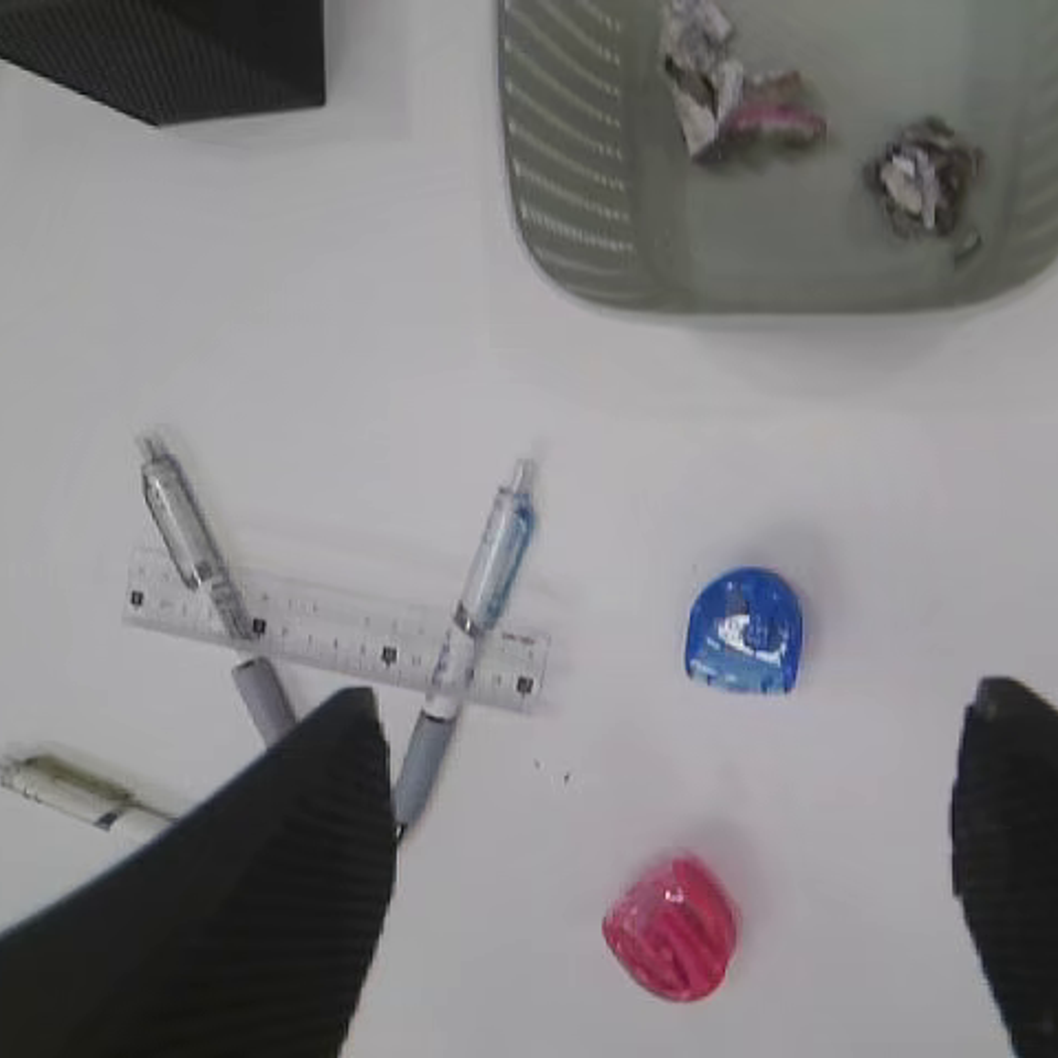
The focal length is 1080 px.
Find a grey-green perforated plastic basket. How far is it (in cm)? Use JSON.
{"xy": [644, 230], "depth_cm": 36.4}
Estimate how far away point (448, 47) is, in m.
0.38
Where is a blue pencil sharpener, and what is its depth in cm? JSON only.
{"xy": [748, 627], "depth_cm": 34.3}
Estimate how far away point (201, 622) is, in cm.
39.7
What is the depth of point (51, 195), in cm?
41.5
